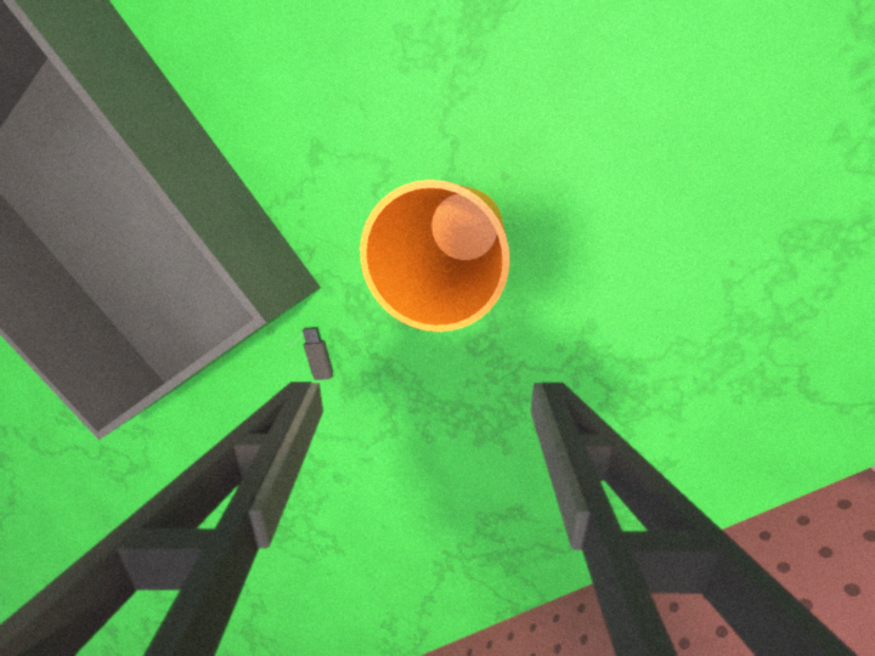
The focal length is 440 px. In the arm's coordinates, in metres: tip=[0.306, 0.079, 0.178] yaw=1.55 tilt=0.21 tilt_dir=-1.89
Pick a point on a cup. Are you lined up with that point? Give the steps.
Cup: pixel (435, 254)
Going straight down, the gripper lands at: (498, 240)
Offset right in the image ≈ -0.042 m
Offset up in the image ≈ -0.015 m
Image right, in the arm's axes = (cos(yaw), sin(yaw)) = (cos(1.55), sin(1.55)) = (0.021, 1.000)
Image up, in the arm's axes = (-sin(yaw), cos(yaw)) = (-1.000, 0.021)
Move = offset right * image right + offset up * image up = -0.042 * (0.021, 1.000) + (-0.015) * (-1.000, 0.021) = (0.014, -0.042) m
New position = tip + move = (0.306, 0.079) + (0.014, -0.042) = (0.320, 0.037) m
Distance to move = sqrt(0.014^2 + (-0.042)^2) = 0.044 m
Lined up (within 0.02 m)? 0.044 >= 0.02, so no
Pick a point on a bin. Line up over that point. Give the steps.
Bin: pixel (106, 232)
Going straight down, the gripper lands at: (498, 240)
Offset right in the image ≈ -0.315 m
Offset up in the image ≈ -0.013 m
Image right, in the arm's axes = (cos(yaw), sin(yaw)) = (cos(1.55), sin(1.55)) = (0.021, 1.000)
Image up, in the arm's axes = (-sin(yaw), cos(yaw)) = (-1.000, 0.021)
Move = offset right * image right + offset up * image up = -0.315 * (0.021, 1.000) + (-0.013) * (-1.000, 0.021) = (0.006, -0.315) m
New position = tip + move = (0.306, 0.079) + (0.006, -0.315) = (0.312, -0.236) m
Distance to move = sqrt(0.006^2 + (-0.315)^2) = 0.315 m
Lined up before moving (within 0.02 m)? 0.315 >= 0.02, so no
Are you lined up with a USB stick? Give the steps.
USB stick: pixel (317, 354)
Going straight down, the gripper lands at: (498, 240)
Offset right in the image ≈ -0.139 m
Offset up in the image ≈ -0.100 m
Image right, in the arm's axes = (cos(yaw), sin(yaw)) = (cos(1.55), sin(1.55)) = (0.021, 1.000)
Image up, in the arm's axes = (-sin(yaw), cos(yaw)) = (-1.000, 0.021)
Move = offset right * image right + offset up * image up = -0.139 * (0.021, 1.000) + (-0.100) * (-1.000, 0.021) = (0.097, -0.141) m
New position = tip + move = (0.306, 0.079) + (0.097, -0.141) = (0.403, -0.062) m
Distance to move = sqrt(0.097^2 + (-0.141)^2) = 0.171 m
Lined up (within 0.02 m)? 0.171 >= 0.02, so no
